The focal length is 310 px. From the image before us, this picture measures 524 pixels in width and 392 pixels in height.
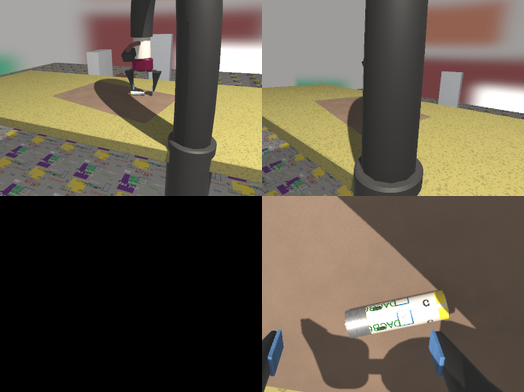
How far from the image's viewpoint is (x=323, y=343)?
0.579ft

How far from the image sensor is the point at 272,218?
138 mm

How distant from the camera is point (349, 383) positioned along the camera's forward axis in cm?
19.3

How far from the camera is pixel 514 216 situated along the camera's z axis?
0.482ft
